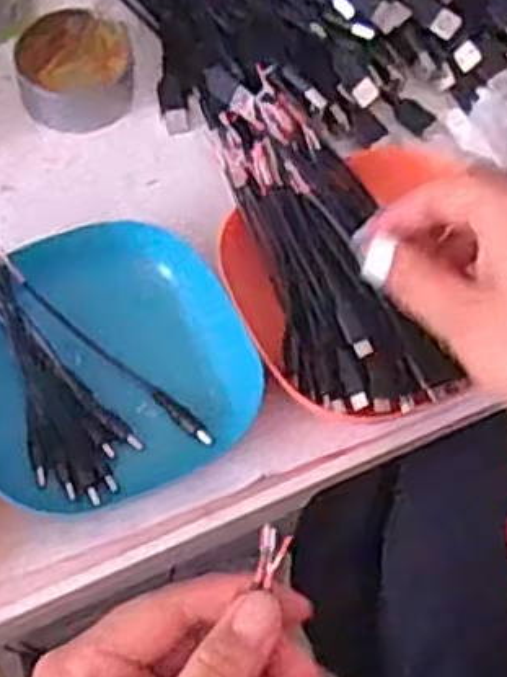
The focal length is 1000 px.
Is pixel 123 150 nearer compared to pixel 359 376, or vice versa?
pixel 359 376

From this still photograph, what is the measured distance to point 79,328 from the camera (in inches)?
18.71

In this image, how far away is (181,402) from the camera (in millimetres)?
466

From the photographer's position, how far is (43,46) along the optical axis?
562 mm

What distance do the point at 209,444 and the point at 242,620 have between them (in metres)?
0.159

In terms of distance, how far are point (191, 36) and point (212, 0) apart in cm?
2.3

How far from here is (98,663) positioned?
0.971 feet

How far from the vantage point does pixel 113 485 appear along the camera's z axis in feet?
1.458

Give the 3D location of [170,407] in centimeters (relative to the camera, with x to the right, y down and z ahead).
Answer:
(-3.9, 3.2, 46.6)

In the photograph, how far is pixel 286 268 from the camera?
1.587 feet

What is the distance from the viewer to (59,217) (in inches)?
20.77

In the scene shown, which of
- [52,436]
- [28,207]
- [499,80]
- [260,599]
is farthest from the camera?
[499,80]

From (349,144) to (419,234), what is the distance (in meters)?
0.140

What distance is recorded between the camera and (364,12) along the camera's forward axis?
57.2 centimetres

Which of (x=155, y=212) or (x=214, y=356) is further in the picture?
(x=155, y=212)

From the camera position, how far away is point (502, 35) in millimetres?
580

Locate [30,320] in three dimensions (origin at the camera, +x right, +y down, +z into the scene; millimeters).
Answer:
(-106, -9, 470)

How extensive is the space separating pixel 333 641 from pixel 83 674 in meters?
0.346

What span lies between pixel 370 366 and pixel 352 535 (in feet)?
0.517

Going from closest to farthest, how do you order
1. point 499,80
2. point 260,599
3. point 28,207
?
point 260,599
point 28,207
point 499,80

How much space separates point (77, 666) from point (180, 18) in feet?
1.295

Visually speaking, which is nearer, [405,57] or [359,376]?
[359,376]

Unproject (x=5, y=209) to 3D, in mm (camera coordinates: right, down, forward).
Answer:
(-130, -67, 524)
